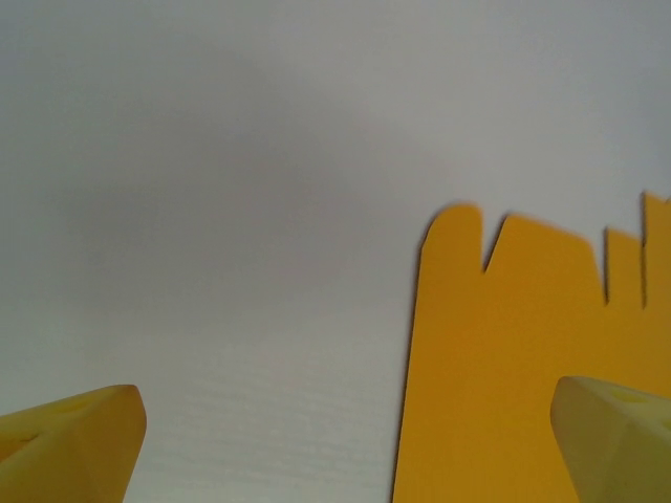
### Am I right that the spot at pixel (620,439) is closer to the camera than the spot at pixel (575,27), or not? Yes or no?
yes

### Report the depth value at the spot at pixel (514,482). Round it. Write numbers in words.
twenty-one centimetres

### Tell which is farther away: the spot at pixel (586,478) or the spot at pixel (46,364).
the spot at pixel (46,364)

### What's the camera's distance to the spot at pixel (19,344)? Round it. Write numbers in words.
thirteen centimetres

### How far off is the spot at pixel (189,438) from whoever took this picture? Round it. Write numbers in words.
fifteen centimetres

